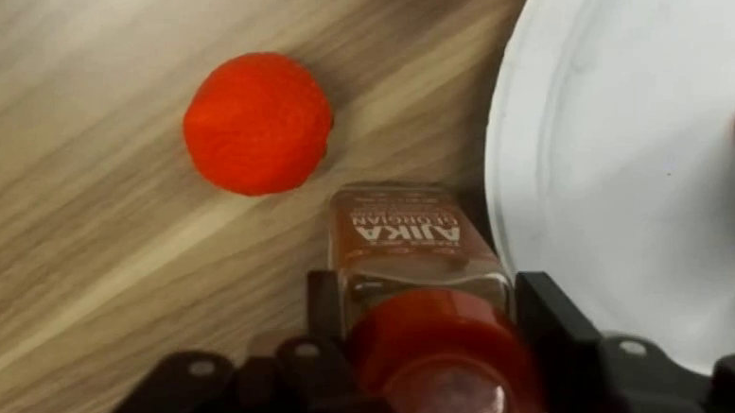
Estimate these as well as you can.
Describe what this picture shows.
A black gripper is at a red-capped spice bottle on a wood-grain surface, with a bright orange-red roundish object and part of a white plate nearby.
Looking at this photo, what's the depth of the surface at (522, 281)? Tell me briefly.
16.6 centimetres from the camera.
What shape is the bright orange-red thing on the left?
It is roughly round, like a slightly uneven ball.
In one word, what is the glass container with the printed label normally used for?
Seasoning
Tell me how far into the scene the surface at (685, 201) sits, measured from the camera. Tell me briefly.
Depth: 25.3 centimetres.
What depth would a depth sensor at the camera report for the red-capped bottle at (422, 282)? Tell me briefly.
16.1 centimetres.
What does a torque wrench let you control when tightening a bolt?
How much turning force is applied
